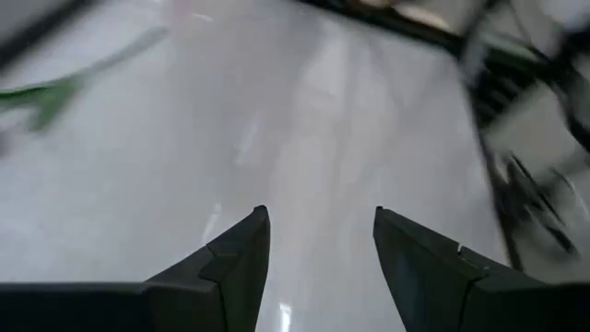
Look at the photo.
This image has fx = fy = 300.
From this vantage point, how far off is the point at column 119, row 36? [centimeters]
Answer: about 47.8 centimeters
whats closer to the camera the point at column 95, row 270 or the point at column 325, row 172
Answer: the point at column 95, row 270
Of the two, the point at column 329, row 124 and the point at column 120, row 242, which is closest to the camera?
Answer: the point at column 120, row 242
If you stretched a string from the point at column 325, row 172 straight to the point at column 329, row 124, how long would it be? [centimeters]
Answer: about 9.6 centimeters
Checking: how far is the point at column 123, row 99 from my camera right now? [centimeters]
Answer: about 40.9 centimeters
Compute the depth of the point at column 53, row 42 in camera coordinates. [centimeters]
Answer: about 43.7 centimeters
